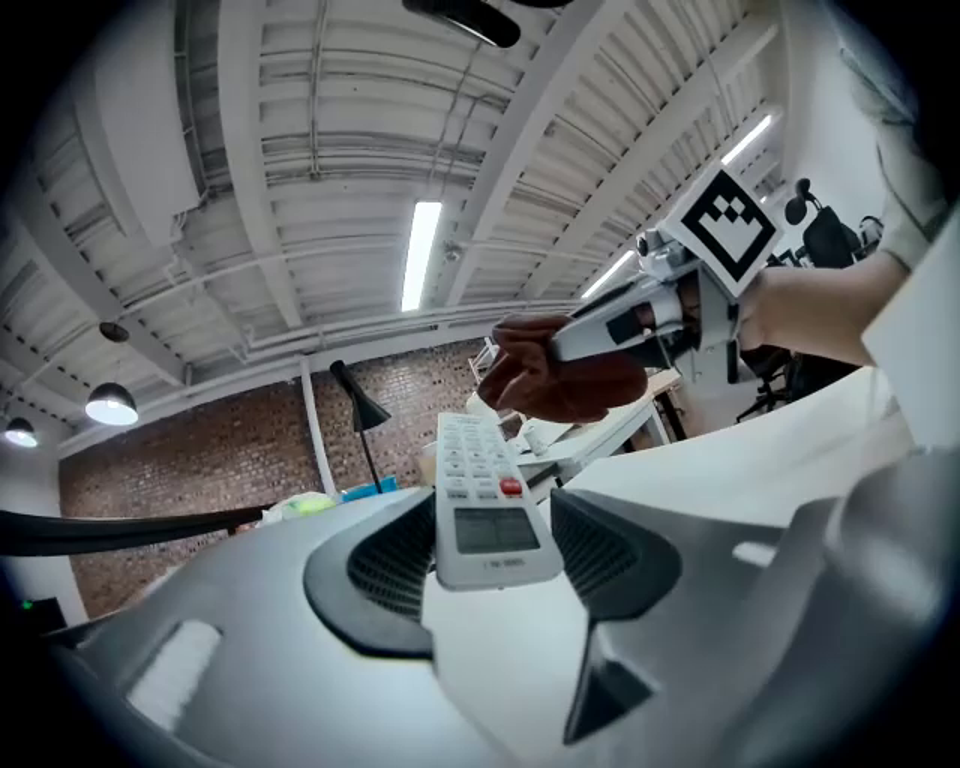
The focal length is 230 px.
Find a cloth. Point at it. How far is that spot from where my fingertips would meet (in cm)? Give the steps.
Where the fingertips would meet: pixel (500, 483), depth ≈ 11.0 cm
Cloth: pixel (525, 380), depth ≈ 18.8 cm
Ahead = object depth - fingertip depth = 18.8 - 11.0 = 7.8 cm
Right of the fingertips ≈ 2.6 cm
Down from the fingertips ≈ -5.3 cm
Straight-line distance = √(ahead² + right² + down²) = √(7.8² + 2.6² + (-5.3)²) = 9.8 cm
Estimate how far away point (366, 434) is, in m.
2.39
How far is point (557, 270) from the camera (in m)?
3.23
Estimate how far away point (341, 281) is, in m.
2.14
